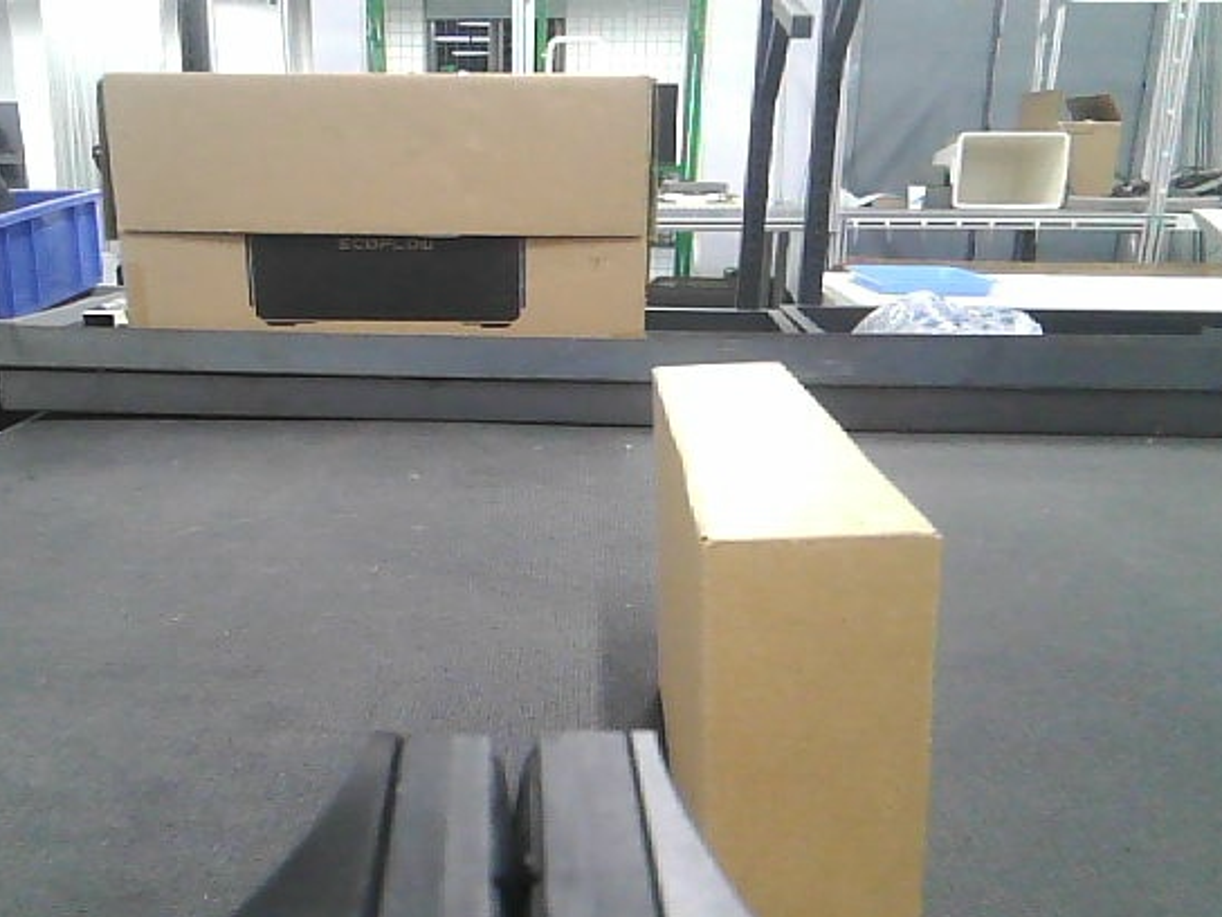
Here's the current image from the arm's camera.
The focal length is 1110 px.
Q1. How wide is the box at pixel (x=331, y=203) from the gripper's point of view (metres)?
A1. 0.212 m.

Q2. how long the box at pixel (x=331, y=203) is (metres)?
A2. 0.456 m.

